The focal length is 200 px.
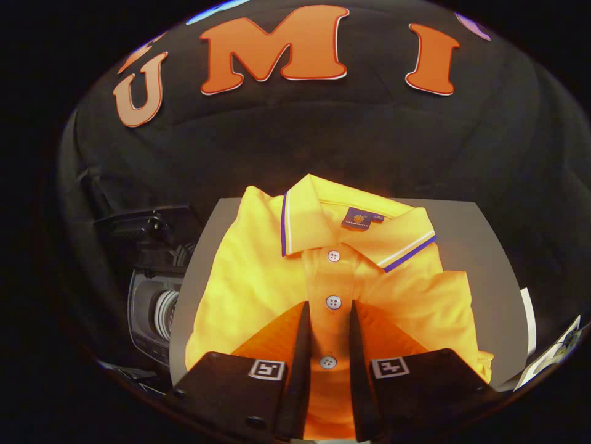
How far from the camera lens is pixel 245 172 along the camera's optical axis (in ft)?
2.07

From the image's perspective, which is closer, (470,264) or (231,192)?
(470,264)

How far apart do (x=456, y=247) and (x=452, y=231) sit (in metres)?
0.03

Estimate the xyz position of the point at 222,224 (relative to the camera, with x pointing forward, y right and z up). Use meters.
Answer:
(0.250, -0.095, -0.002)

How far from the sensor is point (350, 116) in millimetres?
465

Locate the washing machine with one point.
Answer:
(155, 311)

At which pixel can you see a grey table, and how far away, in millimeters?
(473, 247), 183 millimeters

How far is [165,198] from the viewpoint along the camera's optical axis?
0.74 m

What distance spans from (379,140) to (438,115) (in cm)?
22.3

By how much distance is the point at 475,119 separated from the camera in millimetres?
372

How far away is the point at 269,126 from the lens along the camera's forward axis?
1.647 feet

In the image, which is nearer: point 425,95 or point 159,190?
point 425,95

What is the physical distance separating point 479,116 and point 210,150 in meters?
0.89

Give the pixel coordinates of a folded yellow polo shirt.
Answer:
(276, 277)

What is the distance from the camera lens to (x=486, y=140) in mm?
415

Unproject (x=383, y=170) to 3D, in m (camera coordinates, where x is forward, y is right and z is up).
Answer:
(0.596, 0.282, 0.198)

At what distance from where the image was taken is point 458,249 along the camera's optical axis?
18.6cm

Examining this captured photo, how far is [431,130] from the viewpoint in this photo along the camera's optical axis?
455 mm

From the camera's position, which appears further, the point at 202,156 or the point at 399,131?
the point at 202,156

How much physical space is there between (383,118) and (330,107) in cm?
15.1
